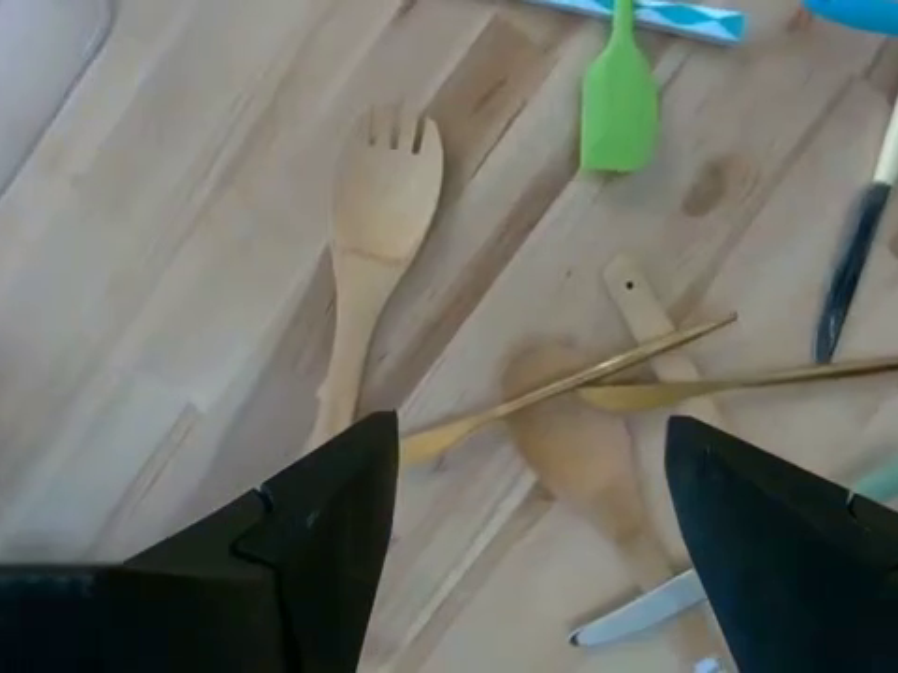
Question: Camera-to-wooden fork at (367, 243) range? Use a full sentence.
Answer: By my estimate, the wooden fork at (367, 243) is 13.1 inches from the camera.

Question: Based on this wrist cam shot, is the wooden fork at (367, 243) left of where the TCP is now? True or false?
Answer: true

